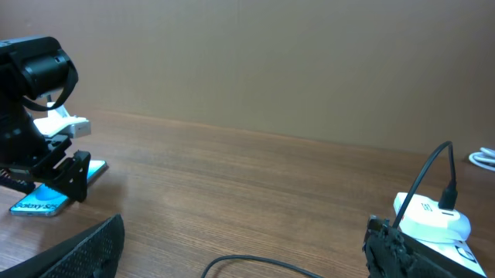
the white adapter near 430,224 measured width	1.6 inches
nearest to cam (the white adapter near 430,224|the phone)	the white adapter
